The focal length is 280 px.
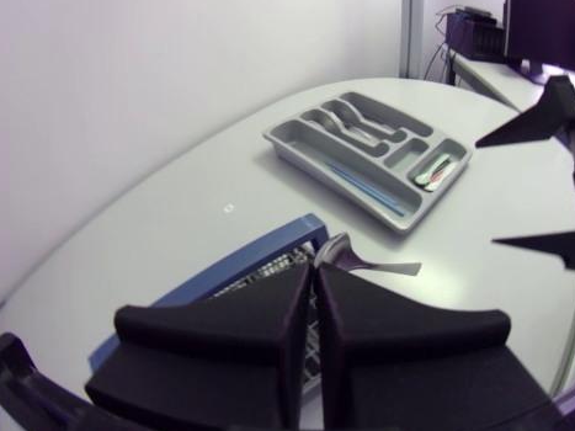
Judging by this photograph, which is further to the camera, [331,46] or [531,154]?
[331,46]

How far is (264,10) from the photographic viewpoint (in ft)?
1.964

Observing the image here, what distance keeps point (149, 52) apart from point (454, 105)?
822mm

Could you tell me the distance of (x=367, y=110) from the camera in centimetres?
63.8

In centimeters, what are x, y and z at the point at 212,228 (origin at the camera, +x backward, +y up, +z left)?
(-49.3, -2.4, 13.6)

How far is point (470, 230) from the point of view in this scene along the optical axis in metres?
0.392

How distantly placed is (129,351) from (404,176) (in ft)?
1.542

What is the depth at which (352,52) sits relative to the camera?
899 millimetres

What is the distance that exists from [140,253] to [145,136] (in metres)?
0.290

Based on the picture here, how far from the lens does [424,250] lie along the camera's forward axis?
0.389 m

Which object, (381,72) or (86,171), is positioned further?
(381,72)

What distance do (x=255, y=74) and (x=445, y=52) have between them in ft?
3.492

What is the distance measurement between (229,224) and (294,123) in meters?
0.268

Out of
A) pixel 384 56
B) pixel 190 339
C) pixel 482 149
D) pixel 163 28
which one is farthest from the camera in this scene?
pixel 384 56

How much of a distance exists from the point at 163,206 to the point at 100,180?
196 millimetres

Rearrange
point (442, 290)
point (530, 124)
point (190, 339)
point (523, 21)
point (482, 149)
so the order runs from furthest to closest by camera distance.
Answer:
1. point (523, 21)
2. point (482, 149)
3. point (442, 290)
4. point (530, 124)
5. point (190, 339)

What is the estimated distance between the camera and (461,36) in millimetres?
901

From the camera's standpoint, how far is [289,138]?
609 millimetres

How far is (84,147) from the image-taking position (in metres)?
0.493

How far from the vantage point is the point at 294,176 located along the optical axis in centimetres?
54.9

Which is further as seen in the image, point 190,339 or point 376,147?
point 376,147

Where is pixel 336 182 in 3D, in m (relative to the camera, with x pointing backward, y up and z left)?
(-0.453, 0.054, -0.081)

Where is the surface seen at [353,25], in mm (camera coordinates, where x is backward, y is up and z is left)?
(-824, 691, -230)
